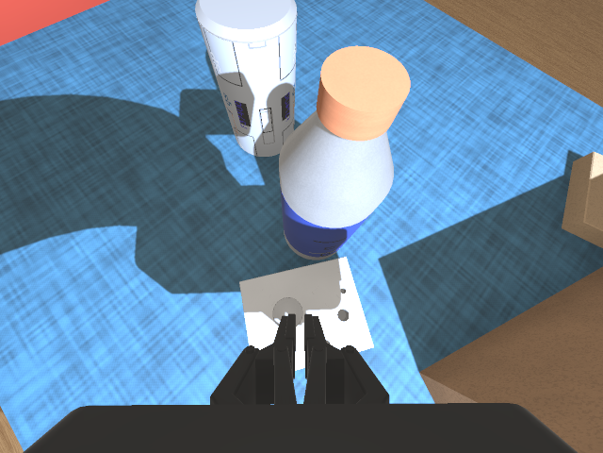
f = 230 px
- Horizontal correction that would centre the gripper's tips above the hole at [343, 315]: 36 millimetres
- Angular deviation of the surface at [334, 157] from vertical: 29 degrees
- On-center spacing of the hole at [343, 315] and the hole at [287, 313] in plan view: 44 millimetres
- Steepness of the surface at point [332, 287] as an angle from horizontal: 0 degrees
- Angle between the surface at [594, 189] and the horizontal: 1 degree
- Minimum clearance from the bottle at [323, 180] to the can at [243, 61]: 62 millimetres
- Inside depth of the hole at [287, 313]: 5 millimetres
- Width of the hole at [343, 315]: 9 millimetres
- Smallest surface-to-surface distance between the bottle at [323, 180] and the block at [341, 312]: 6 millimetres
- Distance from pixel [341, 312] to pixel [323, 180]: 131 millimetres
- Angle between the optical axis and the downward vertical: 19 degrees
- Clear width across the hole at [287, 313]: 24 millimetres
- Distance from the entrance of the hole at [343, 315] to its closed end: 11 millimetres
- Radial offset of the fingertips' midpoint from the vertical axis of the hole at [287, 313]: 14 millimetres
